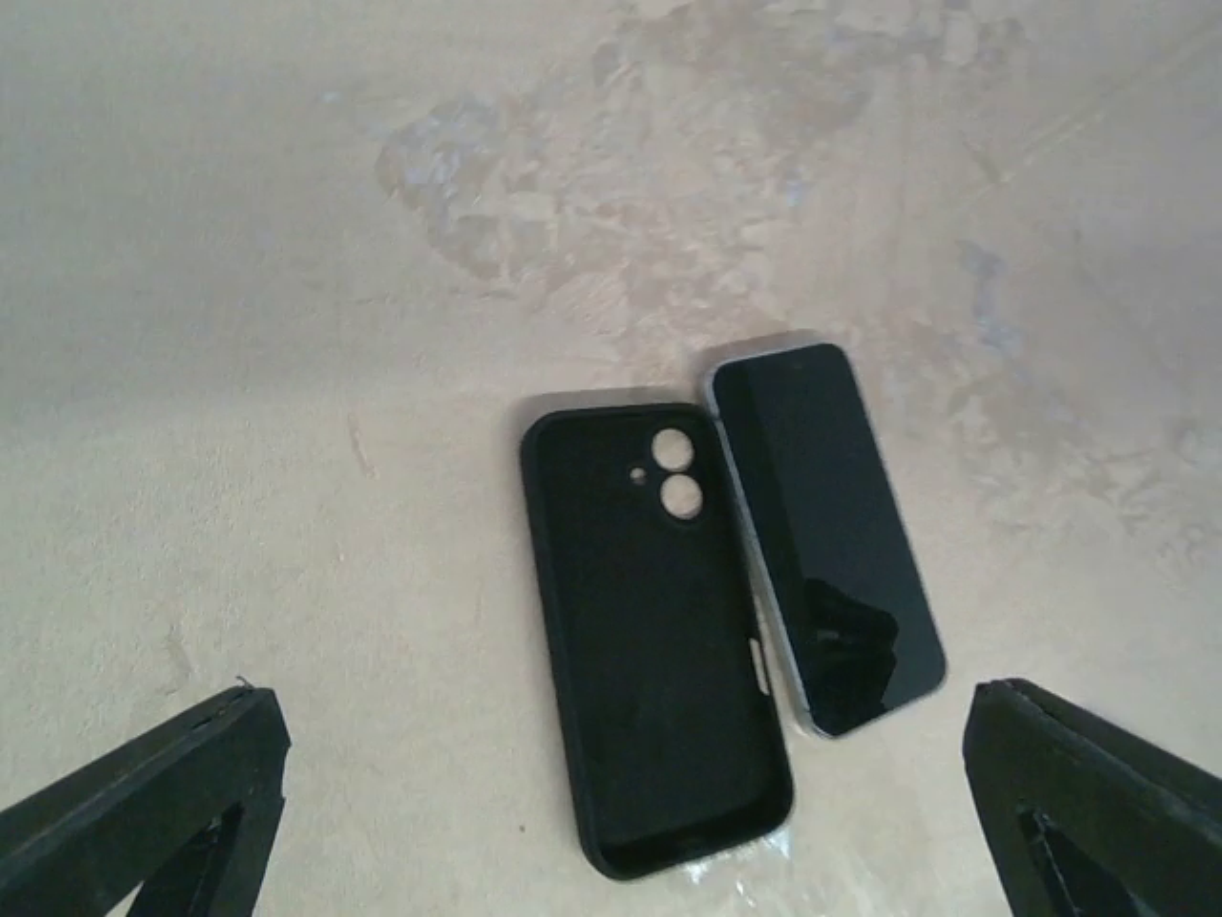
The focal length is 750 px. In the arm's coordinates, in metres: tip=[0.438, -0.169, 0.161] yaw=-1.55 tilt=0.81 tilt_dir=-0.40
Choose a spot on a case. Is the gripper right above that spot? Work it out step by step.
Case: pixel (653, 640)
Spot straight below the gripper: (435, 695)
Gap right in the image ~ 0.072 m
Gap up in the image ~ 0.016 m
Image right, in the arm's axes = (cos(yaw), sin(yaw)) = (cos(-1.55), sin(-1.55)) = (0.021, -1.000)
Image up, in the arm's axes = (-sin(yaw), cos(yaw)) = (1.000, 0.021)
Move = gap right * image right + gap up * image up = 0.072 * (0.021, -1.000) + 0.016 * (1.000, 0.021) = (0.018, -0.072) m
New position = tip + move = (0.438, -0.169) + (0.018, -0.072) = (0.456, -0.241) m
Length of the move = sqrt(0.018**2 + (-0.072)**2) = 0.074 m
Lined up (within 0.02 m)? 0.074 >= 0.02, so no
